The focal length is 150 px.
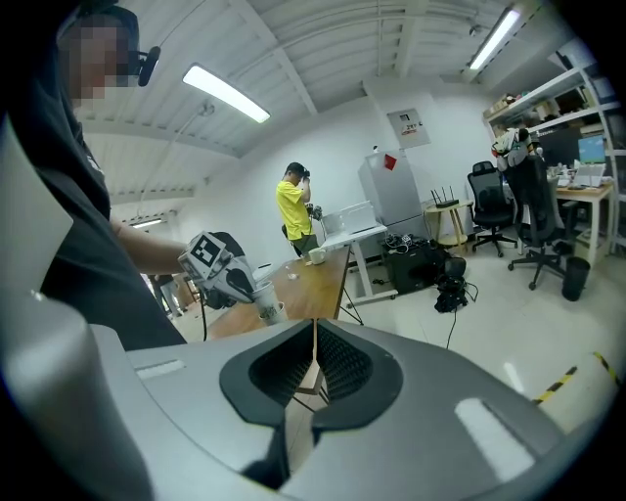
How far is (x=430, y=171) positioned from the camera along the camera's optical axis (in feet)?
5.383

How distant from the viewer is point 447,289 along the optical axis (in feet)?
3.449

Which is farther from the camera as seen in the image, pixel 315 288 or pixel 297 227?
pixel 297 227

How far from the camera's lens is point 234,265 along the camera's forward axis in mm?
333

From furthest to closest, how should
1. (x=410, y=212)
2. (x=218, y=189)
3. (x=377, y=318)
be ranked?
1. (x=218, y=189)
2. (x=410, y=212)
3. (x=377, y=318)

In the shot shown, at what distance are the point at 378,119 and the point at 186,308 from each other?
19.409 ft

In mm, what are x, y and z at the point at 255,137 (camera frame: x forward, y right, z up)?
(2312, -1150, 2011)

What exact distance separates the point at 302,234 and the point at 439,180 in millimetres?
2041

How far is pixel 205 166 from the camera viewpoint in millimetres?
2433

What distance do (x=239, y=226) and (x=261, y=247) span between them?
2.199 ft

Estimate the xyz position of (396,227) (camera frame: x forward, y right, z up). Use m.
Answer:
(1.611, 0.936, 0.197)

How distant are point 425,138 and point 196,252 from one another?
8.702 feet

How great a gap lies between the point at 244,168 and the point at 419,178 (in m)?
3.006

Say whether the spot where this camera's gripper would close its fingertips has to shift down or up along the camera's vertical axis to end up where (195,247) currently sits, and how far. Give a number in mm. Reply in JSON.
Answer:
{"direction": "up", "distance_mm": 48}

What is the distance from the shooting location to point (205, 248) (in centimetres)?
26.4

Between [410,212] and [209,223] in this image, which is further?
[209,223]

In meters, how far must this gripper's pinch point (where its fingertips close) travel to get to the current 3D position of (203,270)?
0.261

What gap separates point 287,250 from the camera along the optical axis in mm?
2661

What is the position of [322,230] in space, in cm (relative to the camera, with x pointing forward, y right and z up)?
(244.8, 9.0, 23.2)

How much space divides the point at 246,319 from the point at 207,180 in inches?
145.85

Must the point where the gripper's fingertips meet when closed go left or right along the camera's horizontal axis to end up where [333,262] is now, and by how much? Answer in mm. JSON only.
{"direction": "right", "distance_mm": 103}

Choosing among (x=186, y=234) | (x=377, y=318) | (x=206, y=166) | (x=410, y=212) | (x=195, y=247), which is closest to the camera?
(x=195, y=247)

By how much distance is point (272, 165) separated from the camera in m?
2.374

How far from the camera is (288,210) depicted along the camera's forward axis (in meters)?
1.496

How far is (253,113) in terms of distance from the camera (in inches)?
52.74

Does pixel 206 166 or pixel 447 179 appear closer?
pixel 447 179

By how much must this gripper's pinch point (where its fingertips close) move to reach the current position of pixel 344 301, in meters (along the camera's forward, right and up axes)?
(1.477, 0.320, -0.594)
